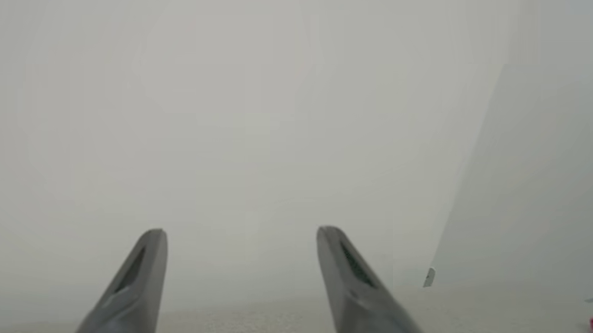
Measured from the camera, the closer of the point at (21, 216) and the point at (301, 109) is the point at (21, 216).
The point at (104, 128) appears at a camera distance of 0.376 m.
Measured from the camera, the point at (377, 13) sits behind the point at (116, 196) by 0.090 m.
